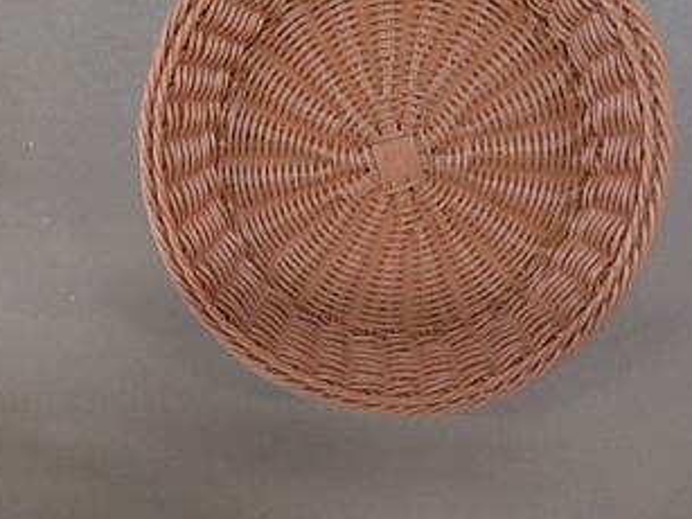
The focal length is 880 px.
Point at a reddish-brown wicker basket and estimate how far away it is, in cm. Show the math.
Position in the image: (409, 111)
Endpoints: (143, 139), (670, 139)
Span in pixels = 670 - 143 = 527 px
Actual span: about 28.8 cm
Depth = focal length * actual span / span in pixels = 880 * 28.8 / 527 = 48.1 cm
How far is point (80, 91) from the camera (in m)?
0.535
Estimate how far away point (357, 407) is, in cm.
52.1
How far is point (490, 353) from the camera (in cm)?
53.0
